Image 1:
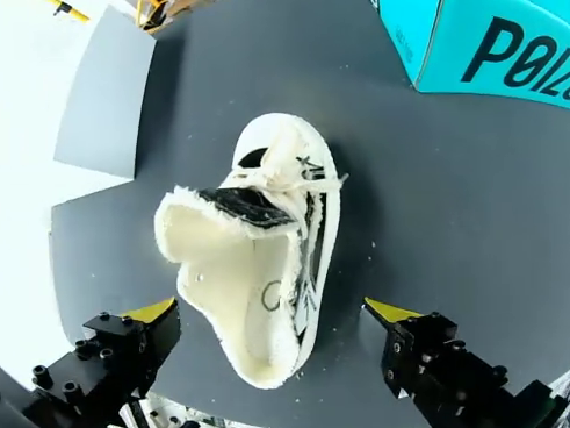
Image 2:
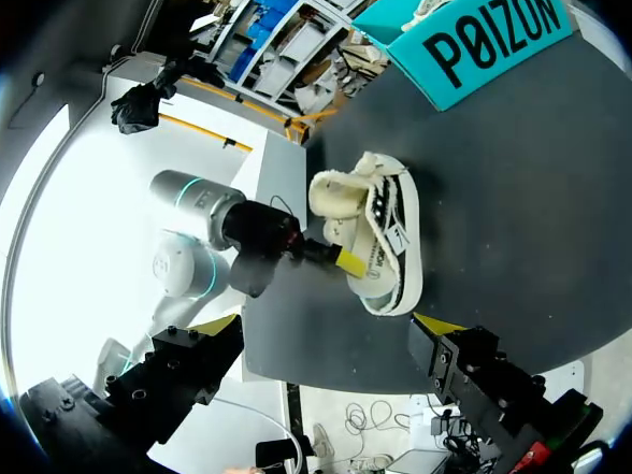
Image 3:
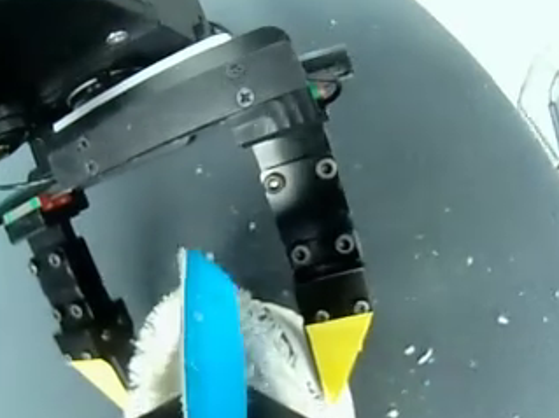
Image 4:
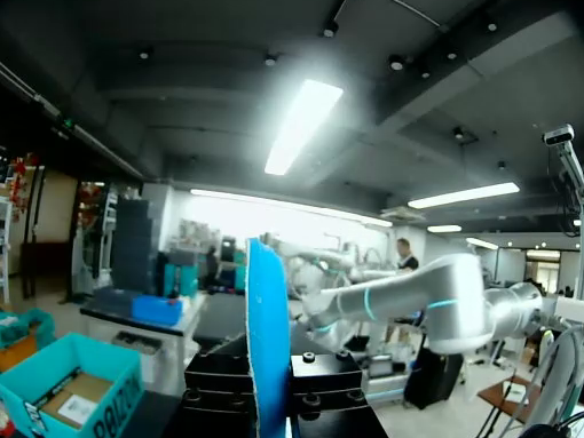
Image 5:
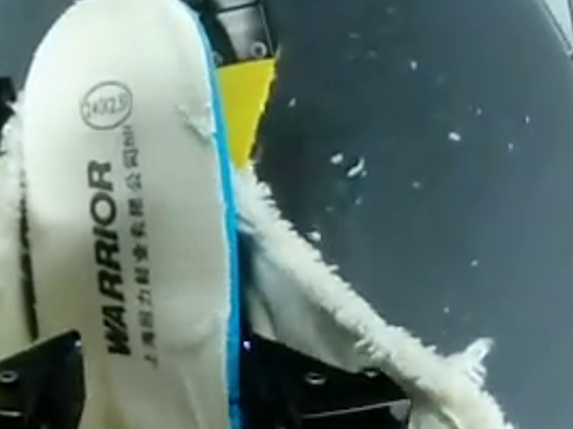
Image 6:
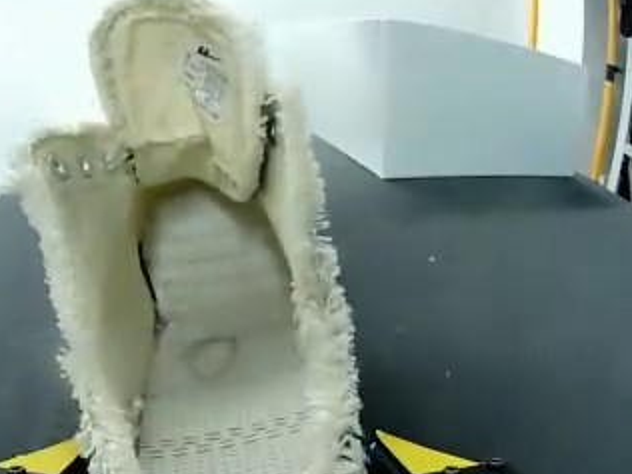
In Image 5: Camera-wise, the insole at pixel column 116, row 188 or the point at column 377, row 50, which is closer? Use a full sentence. Between the insole at pixel column 116, row 188 and the point at column 377, row 50, the one more in the foreground is the insole at pixel column 116, row 188.
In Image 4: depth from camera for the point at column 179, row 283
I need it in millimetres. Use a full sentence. From the lens, the point at column 179, row 283 is about 1801 mm away.
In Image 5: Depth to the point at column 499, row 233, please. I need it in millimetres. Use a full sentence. Seen from the camera, the point at column 499, row 233 lies at a depth of 149 mm.
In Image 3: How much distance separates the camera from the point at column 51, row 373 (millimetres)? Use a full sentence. Along the camera's viewing axis, the point at column 51, row 373 is 170 mm out.
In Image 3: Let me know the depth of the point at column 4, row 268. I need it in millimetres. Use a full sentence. In camera coordinates, the point at column 4, row 268 has a depth of 206 mm.
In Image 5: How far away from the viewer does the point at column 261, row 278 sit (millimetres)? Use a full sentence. The distance between the lens and the point at column 261, row 278 is 104 mm.
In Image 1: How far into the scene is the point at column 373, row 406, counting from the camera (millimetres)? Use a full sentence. Relative to the camera, the point at column 373, row 406 sits at a depth of 203 mm.
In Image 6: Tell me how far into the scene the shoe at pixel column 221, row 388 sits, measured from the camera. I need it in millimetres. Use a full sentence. Looking through the camera, the shoe at pixel column 221, row 388 is about 135 mm away.
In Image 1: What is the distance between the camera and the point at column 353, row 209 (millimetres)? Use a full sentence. The depth of the point at column 353, row 209 is 232 mm.
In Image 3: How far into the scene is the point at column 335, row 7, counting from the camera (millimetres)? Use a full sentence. The z-distance from the camera to the point at column 335, row 7 is 209 mm.
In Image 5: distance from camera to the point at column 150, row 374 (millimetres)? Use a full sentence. The range from the camera to the point at column 150, row 374 is 97 mm.
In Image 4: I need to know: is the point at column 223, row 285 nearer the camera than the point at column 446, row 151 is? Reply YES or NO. NO
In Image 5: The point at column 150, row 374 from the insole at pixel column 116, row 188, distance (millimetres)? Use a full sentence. Measured point to point, the point at column 150, row 374 and the insole at pixel column 116, row 188 are 46 mm apart.
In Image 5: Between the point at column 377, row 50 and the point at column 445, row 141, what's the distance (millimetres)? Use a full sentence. A string stretched from the point at column 377, row 50 to the point at column 445, row 141 would measure 41 mm.
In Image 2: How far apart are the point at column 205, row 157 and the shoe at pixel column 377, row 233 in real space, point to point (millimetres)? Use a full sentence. The point at column 205, row 157 and the shoe at pixel column 377, row 233 are 1889 mm apart.
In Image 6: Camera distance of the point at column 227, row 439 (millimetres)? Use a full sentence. The point at column 227, row 439 is at a depth of 116 mm.
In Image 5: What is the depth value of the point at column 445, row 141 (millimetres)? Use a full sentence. Looking through the camera, the point at column 445, row 141 is about 153 mm away.
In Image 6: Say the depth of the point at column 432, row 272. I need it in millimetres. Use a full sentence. Along the camera's viewing axis, the point at column 432, row 272 is 238 mm out.
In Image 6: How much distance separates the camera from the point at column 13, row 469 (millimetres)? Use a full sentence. The depth of the point at column 13, row 469 is 62 mm.
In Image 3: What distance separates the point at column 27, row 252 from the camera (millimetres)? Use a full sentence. The range from the camera to the point at column 27, row 252 is 204 mm.
